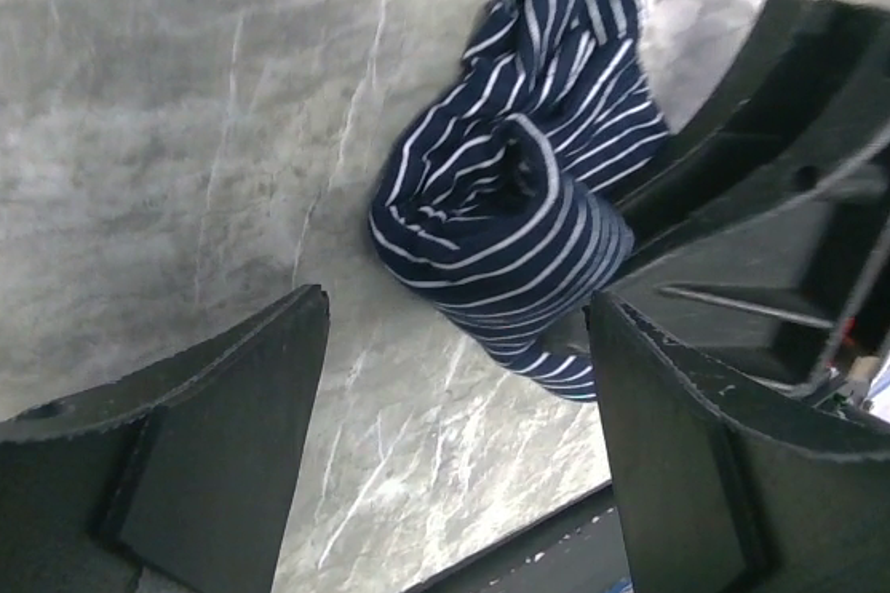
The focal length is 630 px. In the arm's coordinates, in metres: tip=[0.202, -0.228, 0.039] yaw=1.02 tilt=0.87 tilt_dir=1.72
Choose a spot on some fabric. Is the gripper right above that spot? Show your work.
Fabric: pixel (492, 222)
Going straight down, the gripper lands at: (429, 286)
Offset right in the image ≈ 0.015 m
Offset up in the image ≈ 0.015 m
Image right, in the arm's axes = (cos(yaw), sin(yaw)) = (cos(1.02), sin(1.02)) = (0.523, 0.852)
Image up, in the arm's axes = (-sin(yaw), cos(yaw)) = (-0.852, 0.523)
Move = offset right * image right + offset up * image up = 0.015 * (0.523, 0.852) + 0.015 * (-0.852, 0.523) = (-0.005, 0.021) m
Goal = tip + move = (0.202, -0.228) + (-0.005, 0.021) = (0.197, -0.207) m
Distance to move = sqrt((-0.005)^2 + 0.021^2) = 0.022 m
Lined up (within 0.02 m)? 0.022 >= 0.02, so no
